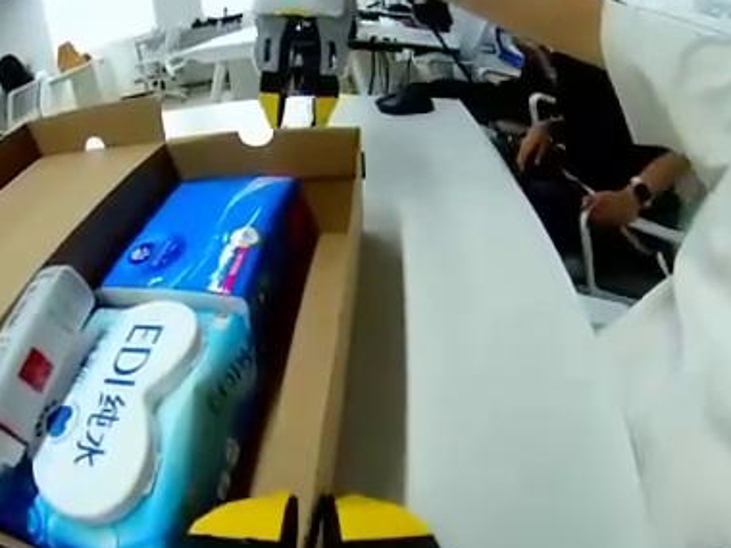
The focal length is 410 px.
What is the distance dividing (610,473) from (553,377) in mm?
72

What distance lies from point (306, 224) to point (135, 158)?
5.41 inches

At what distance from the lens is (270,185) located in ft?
0.899

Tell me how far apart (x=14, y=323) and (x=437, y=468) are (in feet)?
0.688

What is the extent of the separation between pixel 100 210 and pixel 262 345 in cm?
12.8

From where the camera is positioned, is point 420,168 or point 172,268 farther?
point 420,168

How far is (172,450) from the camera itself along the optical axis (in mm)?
126

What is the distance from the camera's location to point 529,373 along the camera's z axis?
233mm

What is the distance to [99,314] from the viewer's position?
6.95 inches

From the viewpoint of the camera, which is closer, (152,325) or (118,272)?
(152,325)

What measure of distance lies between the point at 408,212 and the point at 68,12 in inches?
201.60

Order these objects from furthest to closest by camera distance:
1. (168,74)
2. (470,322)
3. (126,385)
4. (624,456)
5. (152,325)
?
(168,74) → (470,322) → (624,456) → (152,325) → (126,385)

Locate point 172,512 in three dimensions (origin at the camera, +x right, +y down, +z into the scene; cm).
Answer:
(-6.5, 8.2, 11.1)

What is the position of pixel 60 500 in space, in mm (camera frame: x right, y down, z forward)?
(-106, 79, 96)

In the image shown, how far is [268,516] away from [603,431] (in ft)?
0.680

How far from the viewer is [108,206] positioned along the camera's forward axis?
21.1 cm

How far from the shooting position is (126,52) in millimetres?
3452

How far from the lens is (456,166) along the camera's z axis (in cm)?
46.6

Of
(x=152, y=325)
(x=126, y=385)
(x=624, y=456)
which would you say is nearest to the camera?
(x=126, y=385)

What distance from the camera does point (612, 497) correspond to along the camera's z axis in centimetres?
16.7

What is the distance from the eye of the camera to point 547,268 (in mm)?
319

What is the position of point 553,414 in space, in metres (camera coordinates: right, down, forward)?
(0.112, 0.077, 0.210)

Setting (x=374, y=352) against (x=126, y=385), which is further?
(x=374, y=352)
